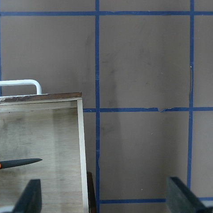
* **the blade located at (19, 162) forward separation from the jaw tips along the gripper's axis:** 21.7 cm
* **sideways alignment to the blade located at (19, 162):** 14.0 cm left
